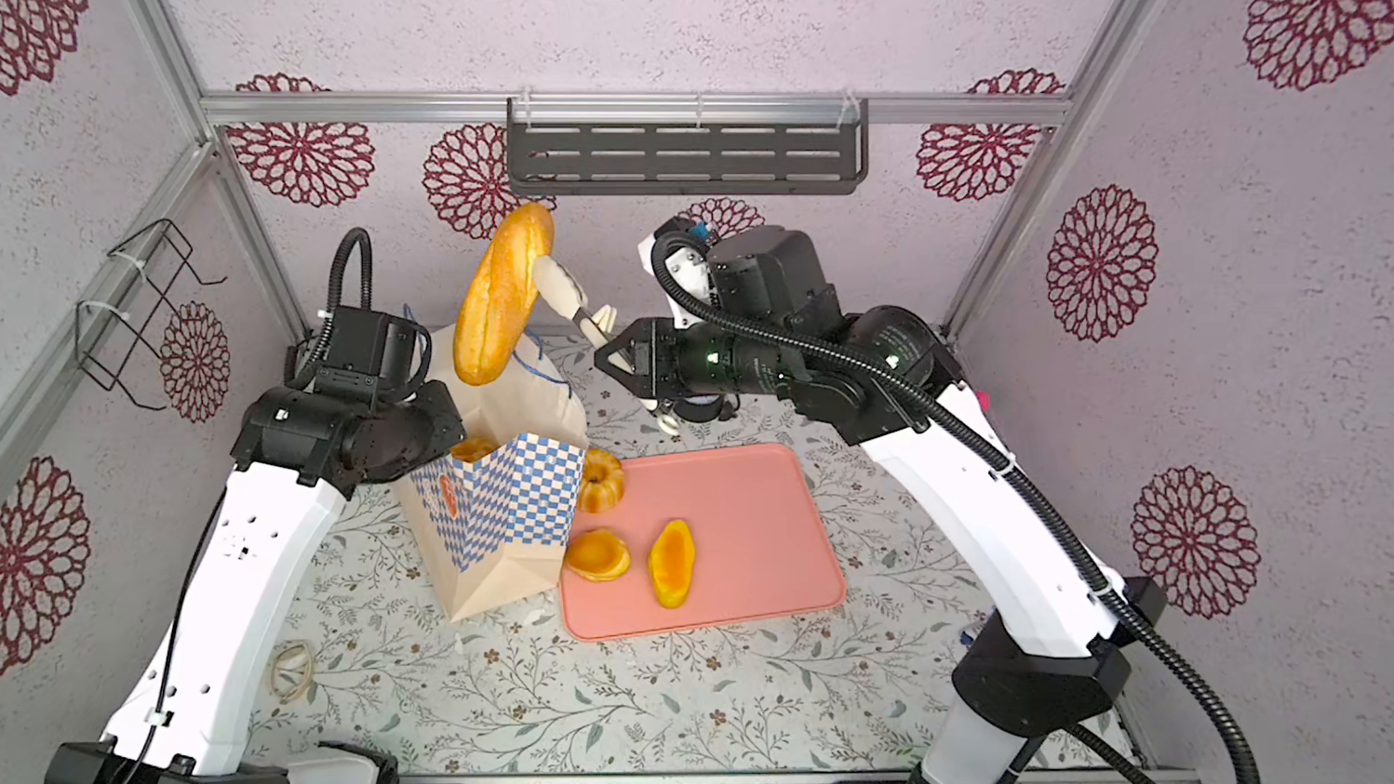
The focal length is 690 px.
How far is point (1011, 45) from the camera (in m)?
0.905
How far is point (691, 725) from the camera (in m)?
0.821
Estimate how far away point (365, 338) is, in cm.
52.9
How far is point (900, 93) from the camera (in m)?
0.949
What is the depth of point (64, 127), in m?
0.728
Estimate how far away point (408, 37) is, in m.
0.891
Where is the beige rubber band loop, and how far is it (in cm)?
(275, 655), 85.7 cm
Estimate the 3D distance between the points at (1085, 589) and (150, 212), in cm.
102.0
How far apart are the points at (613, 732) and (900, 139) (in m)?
0.903
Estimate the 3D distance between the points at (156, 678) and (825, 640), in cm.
74.8
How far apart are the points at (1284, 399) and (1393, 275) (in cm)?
14.5
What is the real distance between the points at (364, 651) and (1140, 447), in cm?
101.2
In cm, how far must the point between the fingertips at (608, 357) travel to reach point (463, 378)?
17.9
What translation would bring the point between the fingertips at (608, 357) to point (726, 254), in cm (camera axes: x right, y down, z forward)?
7.6, -5.8, -18.1
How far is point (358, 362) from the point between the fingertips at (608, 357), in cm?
22.3
